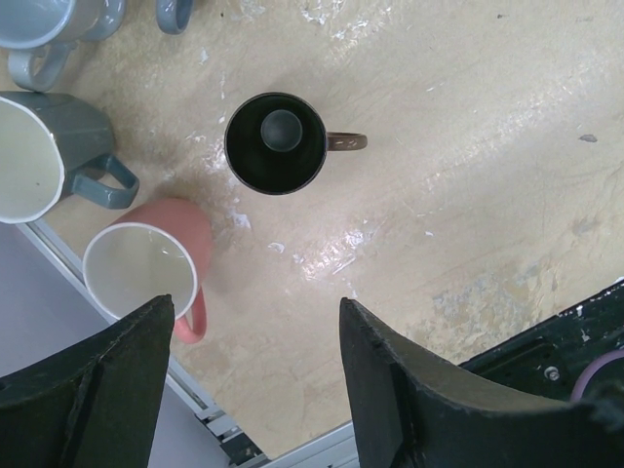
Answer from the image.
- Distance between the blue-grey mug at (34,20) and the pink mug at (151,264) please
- 197 mm
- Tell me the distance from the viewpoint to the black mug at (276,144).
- 349 mm
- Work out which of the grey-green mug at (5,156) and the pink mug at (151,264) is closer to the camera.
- The grey-green mug
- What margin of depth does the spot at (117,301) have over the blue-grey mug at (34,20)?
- 51 mm
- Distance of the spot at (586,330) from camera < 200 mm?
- No
